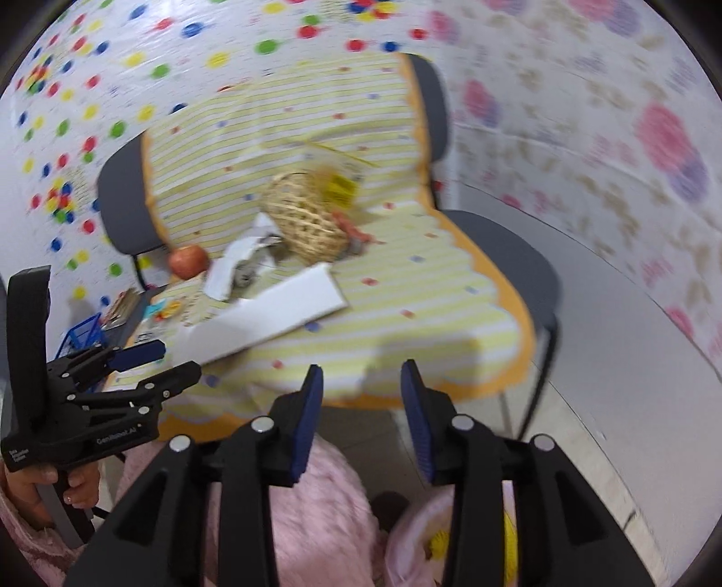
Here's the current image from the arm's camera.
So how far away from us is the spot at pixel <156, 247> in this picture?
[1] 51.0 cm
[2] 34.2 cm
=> [1] 51.0 cm
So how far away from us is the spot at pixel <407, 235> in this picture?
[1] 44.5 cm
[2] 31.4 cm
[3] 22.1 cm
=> [1] 44.5 cm
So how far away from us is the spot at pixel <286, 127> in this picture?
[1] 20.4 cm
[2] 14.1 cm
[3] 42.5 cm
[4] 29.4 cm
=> [3] 42.5 cm
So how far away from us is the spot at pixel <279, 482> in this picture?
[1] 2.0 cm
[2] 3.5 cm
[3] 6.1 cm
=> [3] 6.1 cm
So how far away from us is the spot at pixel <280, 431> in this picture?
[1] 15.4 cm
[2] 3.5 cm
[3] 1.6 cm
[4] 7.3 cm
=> [4] 7.3 cm
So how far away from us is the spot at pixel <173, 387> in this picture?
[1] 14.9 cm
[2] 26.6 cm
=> [1] 14.9 cm
